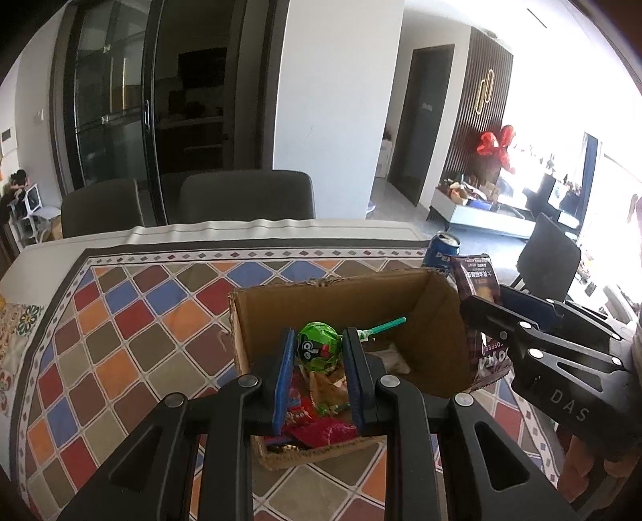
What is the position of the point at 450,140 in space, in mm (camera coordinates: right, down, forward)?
(1327, -1329, 1951)

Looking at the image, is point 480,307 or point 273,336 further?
point 273,336

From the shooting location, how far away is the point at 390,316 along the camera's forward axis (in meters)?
0.307

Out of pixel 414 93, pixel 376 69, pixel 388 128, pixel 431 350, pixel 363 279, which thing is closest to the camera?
pixel 363 279

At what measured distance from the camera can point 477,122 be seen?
176.2cm

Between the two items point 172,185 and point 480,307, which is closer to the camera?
point 480,307

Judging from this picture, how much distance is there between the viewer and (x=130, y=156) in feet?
6.510

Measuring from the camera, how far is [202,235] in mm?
538

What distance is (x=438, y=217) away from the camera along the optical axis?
92.12 inches

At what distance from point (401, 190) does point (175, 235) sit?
322.1 centimetres

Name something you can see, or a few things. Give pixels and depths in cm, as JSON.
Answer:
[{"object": "open cardboard box", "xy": [437, 345], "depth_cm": 27.5}, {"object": "green-wrapped lollipop", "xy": [319, 348], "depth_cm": 11.6}]

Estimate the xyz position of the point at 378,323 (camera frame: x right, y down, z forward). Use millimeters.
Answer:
(79, 66, 310)

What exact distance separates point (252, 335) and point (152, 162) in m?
1.445

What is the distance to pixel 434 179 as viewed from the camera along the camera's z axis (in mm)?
2323

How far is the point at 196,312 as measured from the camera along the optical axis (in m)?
0.367

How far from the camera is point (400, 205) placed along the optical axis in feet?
8.948

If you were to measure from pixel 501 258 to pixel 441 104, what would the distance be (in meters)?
1.845

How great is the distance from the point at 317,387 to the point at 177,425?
0.723ft
